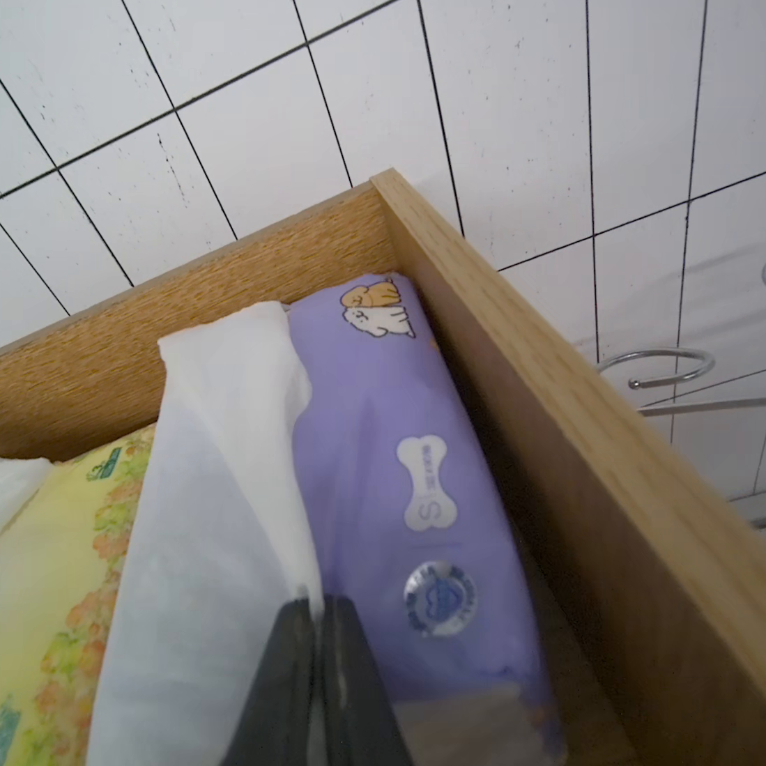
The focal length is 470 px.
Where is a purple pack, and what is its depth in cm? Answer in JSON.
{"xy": [416, 552], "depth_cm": 9.4}
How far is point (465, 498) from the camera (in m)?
0.099
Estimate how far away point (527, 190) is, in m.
0.293
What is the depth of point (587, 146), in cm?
28.0
